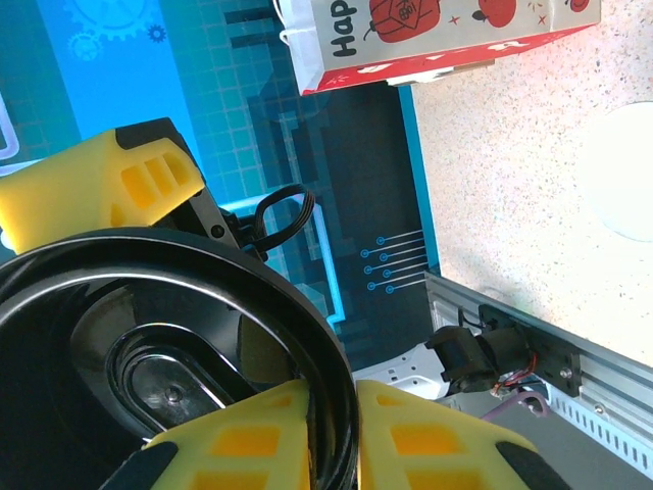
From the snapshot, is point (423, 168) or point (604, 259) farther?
point (423, 168)

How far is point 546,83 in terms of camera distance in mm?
432

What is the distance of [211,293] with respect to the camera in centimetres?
7.7

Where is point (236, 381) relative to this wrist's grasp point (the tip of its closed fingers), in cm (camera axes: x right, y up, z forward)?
(-2.6, 0.0, 1.2)

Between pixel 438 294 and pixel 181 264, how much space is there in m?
0.811

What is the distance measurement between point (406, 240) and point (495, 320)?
0.291 m

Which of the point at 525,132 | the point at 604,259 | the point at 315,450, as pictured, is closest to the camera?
the point at 315,450

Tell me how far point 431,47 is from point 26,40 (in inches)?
28.02

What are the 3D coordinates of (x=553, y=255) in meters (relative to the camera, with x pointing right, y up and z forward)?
(0.276, -0.008, 0.486)

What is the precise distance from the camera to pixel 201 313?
0.328ft

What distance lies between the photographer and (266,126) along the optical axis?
30.28 inches

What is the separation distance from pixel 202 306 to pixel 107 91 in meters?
0.763

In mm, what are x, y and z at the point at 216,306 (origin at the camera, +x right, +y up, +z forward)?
(-27, -14, 98)

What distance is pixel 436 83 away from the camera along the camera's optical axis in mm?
650

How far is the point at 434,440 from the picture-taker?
0.070m

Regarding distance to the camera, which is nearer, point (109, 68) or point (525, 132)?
point (525, 132)

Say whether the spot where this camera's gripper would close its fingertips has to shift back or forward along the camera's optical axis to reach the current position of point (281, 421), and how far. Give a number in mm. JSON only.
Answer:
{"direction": "back", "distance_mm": 23}

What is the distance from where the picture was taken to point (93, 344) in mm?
105

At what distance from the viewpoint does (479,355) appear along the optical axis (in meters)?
0.525

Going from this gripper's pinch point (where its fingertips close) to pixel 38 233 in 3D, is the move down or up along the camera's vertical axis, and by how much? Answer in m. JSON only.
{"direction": "up", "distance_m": 0.038}

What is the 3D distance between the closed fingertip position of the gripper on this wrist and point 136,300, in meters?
0.055

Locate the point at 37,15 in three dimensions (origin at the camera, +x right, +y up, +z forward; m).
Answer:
(-0.488, 0.392, 0.666)

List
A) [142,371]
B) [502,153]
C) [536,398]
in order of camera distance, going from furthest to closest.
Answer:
[536,398] > [502,153] > [142,371]

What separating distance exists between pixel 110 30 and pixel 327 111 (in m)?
0.406

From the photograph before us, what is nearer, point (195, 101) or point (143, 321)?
point (143, 321)

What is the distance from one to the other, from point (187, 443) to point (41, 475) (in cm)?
6.7

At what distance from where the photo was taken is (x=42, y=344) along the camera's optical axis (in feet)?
0.315
